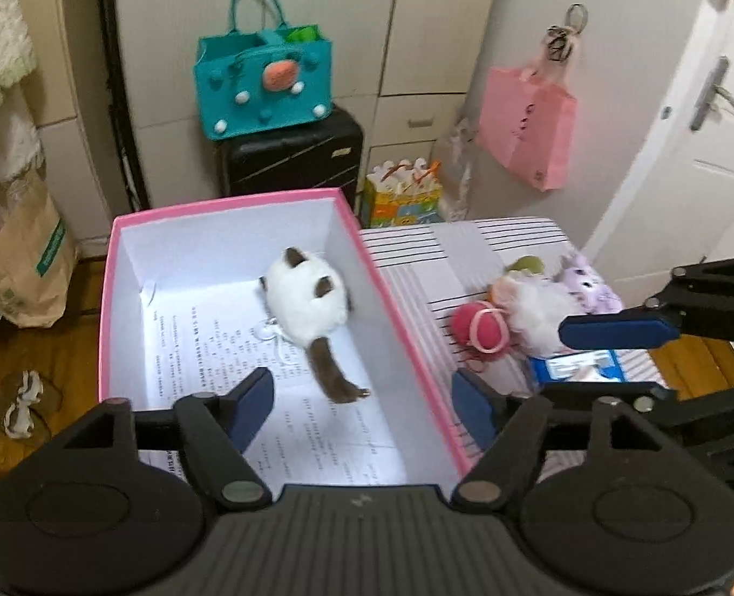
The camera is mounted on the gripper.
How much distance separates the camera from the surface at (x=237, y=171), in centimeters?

~81.2 centimetres

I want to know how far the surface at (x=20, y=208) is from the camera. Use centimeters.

~66.5 centimetres

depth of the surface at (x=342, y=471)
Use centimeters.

~29.0 centimetres

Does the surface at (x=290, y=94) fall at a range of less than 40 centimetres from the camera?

No

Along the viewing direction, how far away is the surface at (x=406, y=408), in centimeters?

~27.5 centimetres

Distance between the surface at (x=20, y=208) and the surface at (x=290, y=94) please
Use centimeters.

~69.9 centimetres

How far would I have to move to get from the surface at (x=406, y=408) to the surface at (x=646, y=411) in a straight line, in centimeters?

~18.3 centimetres

